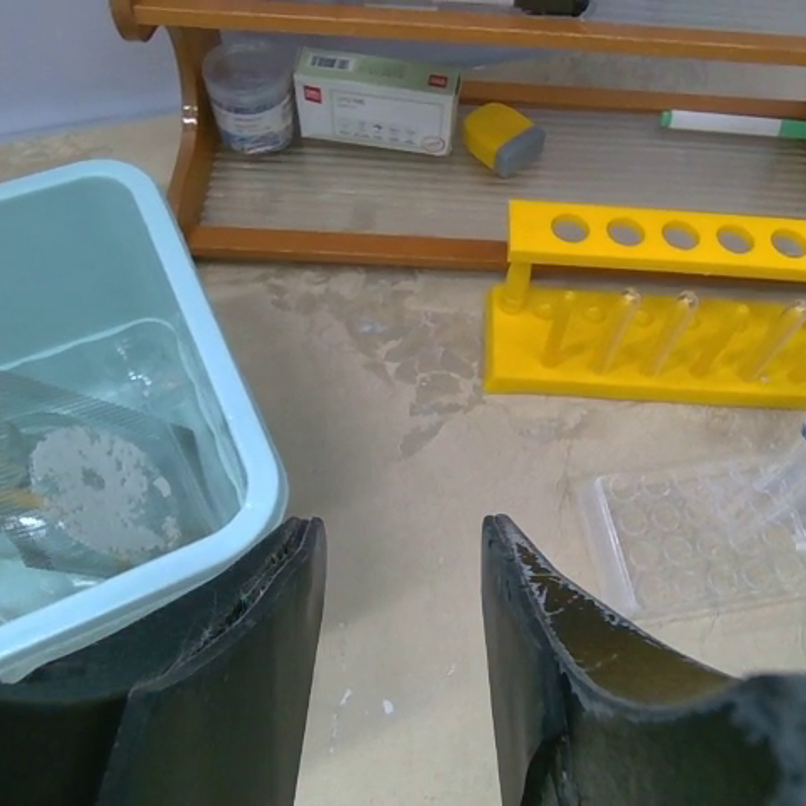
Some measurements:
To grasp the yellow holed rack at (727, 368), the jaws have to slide right.
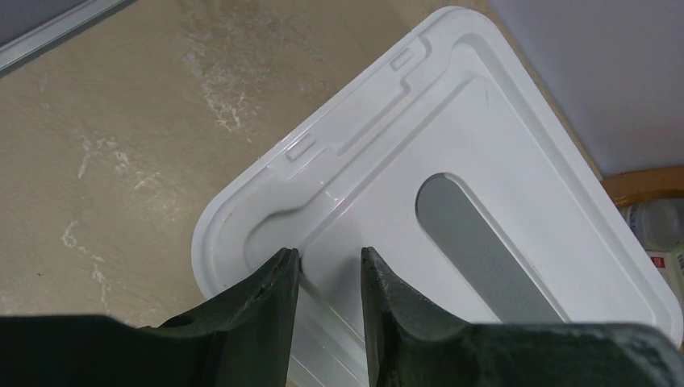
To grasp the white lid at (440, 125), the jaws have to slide right.
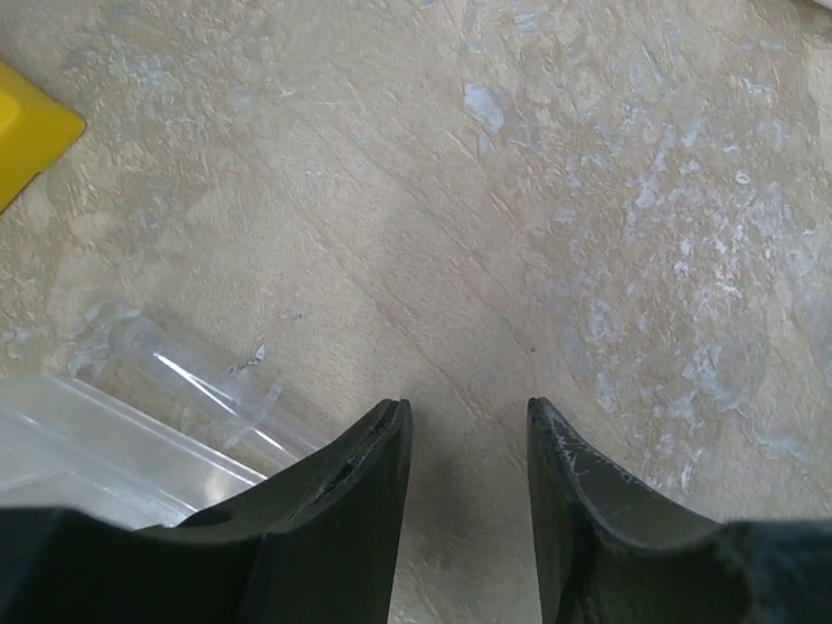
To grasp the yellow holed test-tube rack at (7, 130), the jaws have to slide left.
